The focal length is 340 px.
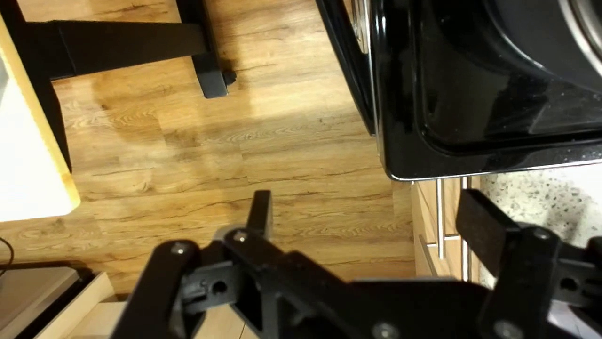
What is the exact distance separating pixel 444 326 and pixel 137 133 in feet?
4.459

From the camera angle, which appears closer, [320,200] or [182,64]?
[182,64]

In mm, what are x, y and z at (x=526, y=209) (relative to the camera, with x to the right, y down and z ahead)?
(193, 34, 298)

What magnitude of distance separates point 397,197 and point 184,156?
790 millimetres

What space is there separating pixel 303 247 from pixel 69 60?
102.9 cm

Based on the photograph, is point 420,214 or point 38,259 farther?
point 38,259

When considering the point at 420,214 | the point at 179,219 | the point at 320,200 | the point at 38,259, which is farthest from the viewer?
the point at 38,259

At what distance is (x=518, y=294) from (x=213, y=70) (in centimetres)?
107.2

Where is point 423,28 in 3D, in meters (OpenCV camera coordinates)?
(0.074, -0.087, 0.212)

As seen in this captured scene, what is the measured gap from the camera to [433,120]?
23.0cm

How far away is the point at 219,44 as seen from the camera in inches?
43.65

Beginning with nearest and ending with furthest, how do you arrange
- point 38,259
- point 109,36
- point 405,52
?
point 405,52, point 109,36, point 38,259

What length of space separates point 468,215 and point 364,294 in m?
0.092

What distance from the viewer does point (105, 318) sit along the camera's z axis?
1.371 m

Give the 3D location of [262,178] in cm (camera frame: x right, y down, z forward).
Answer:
(-14.9, 3.1, 127.0)

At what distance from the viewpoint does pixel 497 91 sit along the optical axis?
220mm

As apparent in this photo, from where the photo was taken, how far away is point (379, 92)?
22.8cm

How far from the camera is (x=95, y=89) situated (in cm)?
122.4

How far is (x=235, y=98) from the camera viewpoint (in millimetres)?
1170

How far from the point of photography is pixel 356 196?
49.06 inches

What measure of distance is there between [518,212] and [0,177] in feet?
1.860

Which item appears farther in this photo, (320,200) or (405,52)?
(320,200)

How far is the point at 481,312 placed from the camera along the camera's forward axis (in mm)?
78
